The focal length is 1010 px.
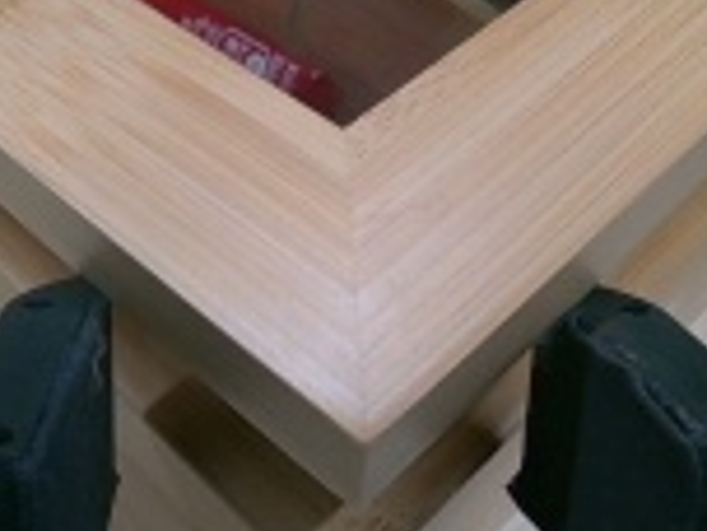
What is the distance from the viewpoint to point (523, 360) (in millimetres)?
96

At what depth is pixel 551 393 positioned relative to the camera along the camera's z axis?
0.09 m

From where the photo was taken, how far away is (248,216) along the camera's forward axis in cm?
8.8

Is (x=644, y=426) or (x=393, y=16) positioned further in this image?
(x=393, y=16)

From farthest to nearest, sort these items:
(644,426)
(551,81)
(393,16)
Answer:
(393,16) → (551,81) → (644,426)

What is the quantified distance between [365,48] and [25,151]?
0.09m

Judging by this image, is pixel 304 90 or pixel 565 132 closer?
pixel 565 132

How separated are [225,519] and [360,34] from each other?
10.0 cm

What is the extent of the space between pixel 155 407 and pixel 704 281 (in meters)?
0.11

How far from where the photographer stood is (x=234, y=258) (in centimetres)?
8.6

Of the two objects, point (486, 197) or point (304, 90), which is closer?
point (486, 197)

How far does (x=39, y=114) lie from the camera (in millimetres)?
93

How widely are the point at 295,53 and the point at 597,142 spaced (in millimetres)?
98

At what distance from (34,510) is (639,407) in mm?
46

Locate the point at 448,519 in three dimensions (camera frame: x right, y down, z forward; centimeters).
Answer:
(1.0, 2.6, 10.6)

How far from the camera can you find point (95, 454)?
0.284ft

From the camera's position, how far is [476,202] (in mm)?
92

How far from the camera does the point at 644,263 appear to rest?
11.6cm

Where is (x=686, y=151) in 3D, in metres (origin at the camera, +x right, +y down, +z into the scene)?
(0.030, -0.010, 0.097)

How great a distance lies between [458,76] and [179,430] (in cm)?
4.3

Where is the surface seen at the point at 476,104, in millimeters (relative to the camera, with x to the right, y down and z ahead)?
(11, -15, 98)

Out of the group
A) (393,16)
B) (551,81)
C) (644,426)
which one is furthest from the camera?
(393,16)

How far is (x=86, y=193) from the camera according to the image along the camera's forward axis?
8.8 centimetres
